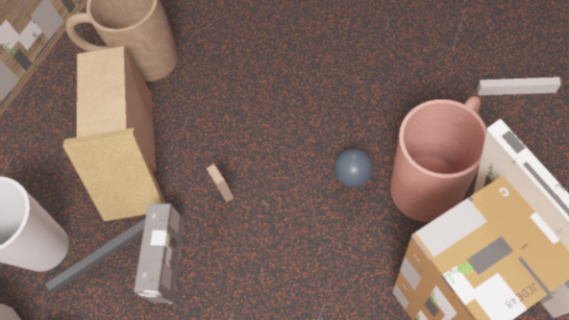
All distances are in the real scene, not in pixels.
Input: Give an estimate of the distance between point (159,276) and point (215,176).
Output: 10.9 cm.
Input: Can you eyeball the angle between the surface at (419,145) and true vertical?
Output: 0°.
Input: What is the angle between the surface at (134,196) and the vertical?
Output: 24°.
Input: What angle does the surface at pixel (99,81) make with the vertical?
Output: 90°.
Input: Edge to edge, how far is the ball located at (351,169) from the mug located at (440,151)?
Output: 2.0 cm.
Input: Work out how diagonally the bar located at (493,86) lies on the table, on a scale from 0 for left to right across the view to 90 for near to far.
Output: 1°.
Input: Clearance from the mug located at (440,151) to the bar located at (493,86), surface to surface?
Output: 6.1 cm.
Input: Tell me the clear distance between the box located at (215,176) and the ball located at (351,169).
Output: 10.8 cm.
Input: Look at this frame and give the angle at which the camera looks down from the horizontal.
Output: 64°.
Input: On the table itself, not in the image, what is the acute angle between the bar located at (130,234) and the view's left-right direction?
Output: 34°.
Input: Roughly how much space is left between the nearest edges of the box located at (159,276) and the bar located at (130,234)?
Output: 0.5 cm.
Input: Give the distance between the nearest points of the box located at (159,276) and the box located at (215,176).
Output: 4.7 cm.
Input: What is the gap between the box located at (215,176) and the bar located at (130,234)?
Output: 7.1 cm.
